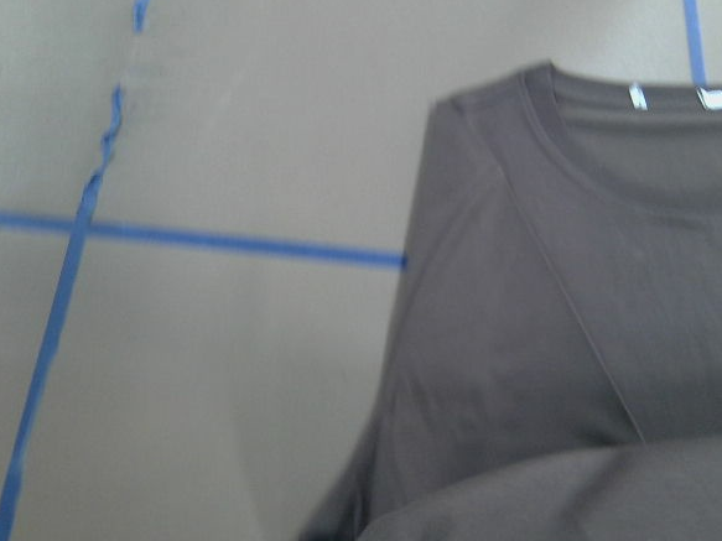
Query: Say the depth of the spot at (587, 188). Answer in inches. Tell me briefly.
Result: Around 14.7 inches.
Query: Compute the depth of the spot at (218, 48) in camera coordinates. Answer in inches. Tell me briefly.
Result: 15.8 inches.
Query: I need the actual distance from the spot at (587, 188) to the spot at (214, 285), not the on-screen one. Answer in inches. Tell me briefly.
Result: Straight line: 9.6 inches.
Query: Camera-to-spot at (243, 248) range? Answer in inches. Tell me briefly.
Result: Roughly 14.0 inches from the viewpoint.
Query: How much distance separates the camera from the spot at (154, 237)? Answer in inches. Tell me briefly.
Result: The depth is 14.0 inches.
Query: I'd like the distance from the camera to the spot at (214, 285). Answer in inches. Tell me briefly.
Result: Somewhere near 13.7 inches.
